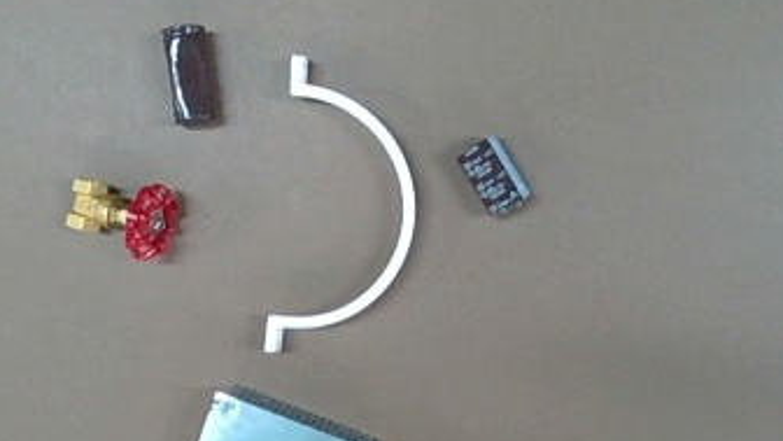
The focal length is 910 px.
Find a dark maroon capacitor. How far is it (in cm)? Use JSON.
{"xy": [187, 43], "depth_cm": 59.3}
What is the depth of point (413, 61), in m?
0.603
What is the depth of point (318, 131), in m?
0.615
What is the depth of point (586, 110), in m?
0.600
